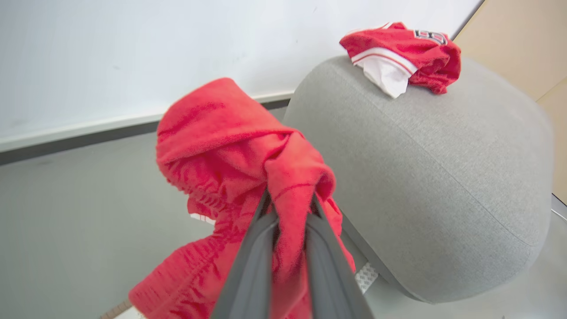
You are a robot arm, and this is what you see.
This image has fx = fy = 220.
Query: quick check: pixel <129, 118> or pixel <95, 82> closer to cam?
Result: pixel <95, 82>
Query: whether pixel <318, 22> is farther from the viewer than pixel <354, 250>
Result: yes
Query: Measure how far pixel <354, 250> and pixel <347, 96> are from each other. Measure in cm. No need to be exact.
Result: 38 centimeters
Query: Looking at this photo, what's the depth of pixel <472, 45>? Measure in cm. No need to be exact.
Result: 117 centimeters
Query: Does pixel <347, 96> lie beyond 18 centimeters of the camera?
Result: yes
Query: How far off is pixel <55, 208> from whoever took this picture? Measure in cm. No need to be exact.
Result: 42 centimeters
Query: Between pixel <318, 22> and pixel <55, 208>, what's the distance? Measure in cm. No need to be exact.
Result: 82 centimeters
